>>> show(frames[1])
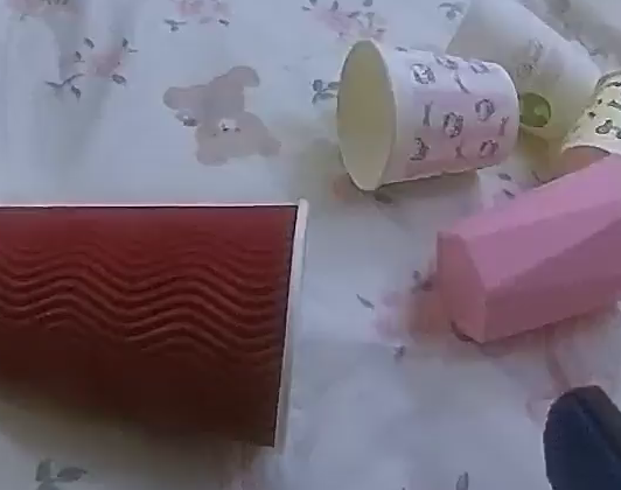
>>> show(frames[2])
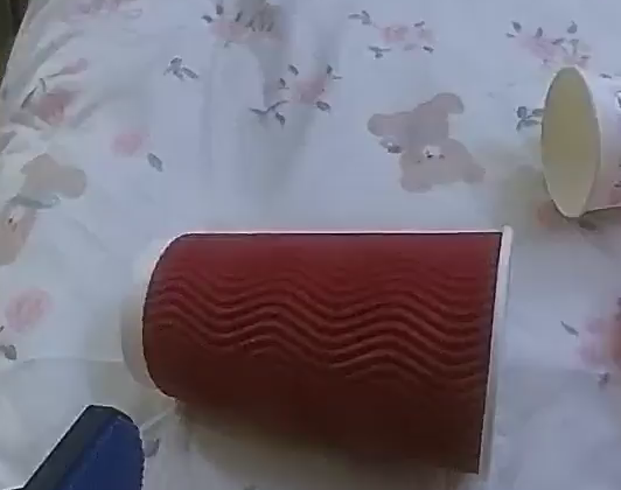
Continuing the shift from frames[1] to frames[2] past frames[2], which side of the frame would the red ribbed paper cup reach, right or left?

right

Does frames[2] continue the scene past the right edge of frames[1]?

no

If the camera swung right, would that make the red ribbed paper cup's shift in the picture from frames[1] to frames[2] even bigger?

no

